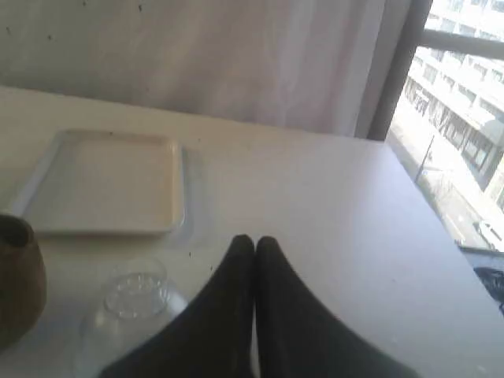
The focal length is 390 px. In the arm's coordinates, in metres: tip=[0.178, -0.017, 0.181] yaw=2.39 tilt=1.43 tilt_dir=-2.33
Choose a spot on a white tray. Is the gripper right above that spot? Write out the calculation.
White tray: pixel (107, 181)
Spot straight below the gripper: below the image
Gap right in the image ≈ -0.164 m
Gap up in the image ≈ 0.347 m
Image right, in the arm's axes = (cos(yaw), sin(yaw)) = (cos(2.39), sin(2.39)) = (-0.731, 0.683)
Image up, in the arm's axes = (-sin(yaw), cos(yaw)) = (-0.683, -0.731)
Move = gap right × image right + gap up × image up = -0.164 × (-0.731, 0.683) + 0.347 × (-0.683, -0.731) = (-0.117, -0.366) m
Target = tip + move = (0.178, -0.017) + (-0.117, -0.366) = (0.061, -0.383) m
Length of the move = √((-0.117)² + (-0.366)²) = 0.384 m
Lined up (within 0.02 m)? 0.384 ≥ 0.02, so no
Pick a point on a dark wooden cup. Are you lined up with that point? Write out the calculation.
Dark wooden cup: pixel (16, 275)
Spot straight below the gripper: below the image
Gap right in the image ≈ -0.148 m
Gap up in the image ≈ 0.114 m
Image right, in the arm's axes = (cos(yaw), sin(yaw)) = (cos(2.39), sin(2.39)) = (-0.731, 0.683)
Image up, in the arm's axes = (-sin(yaw), cos(yaw)) = (-0.683, -0.731)
Move = gap right × image right + gap up × image up = -0.148 × (-0.731, 0.683) + 0.114 × (-0.683, -0.731) = (0.030, -0.184) m
Target = tip + move = (0.178, -0.017) + (0.030, -0.184) = (0.208, -0.201) m
Length of the move = √(0.030² + (-0.184)²) = 0.186 m
Lined up (within 0.02 m)? 0.186 ≥ 0.02, so no
